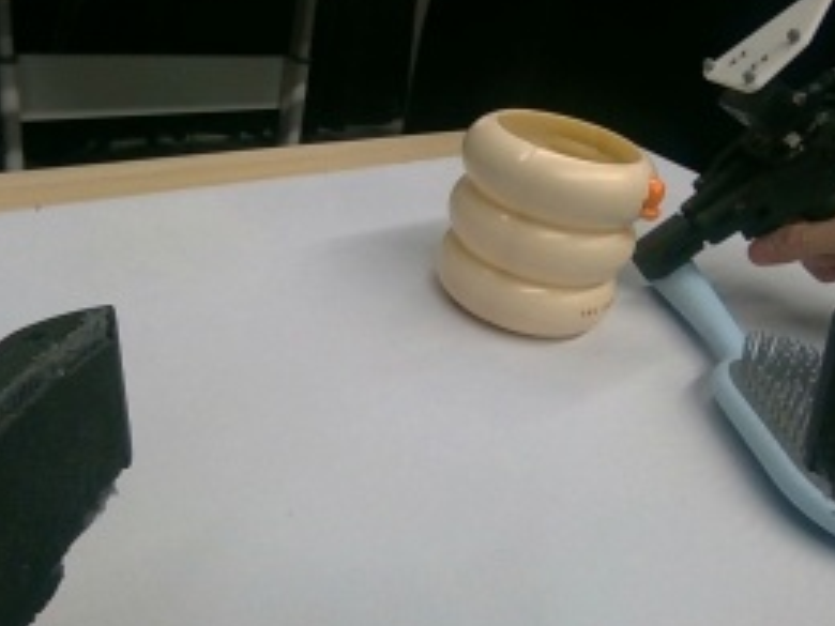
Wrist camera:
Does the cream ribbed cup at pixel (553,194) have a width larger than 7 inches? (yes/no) No.
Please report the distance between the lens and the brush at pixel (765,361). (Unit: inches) 14.2 inches.
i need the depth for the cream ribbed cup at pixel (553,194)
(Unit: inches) 13.0 inches.
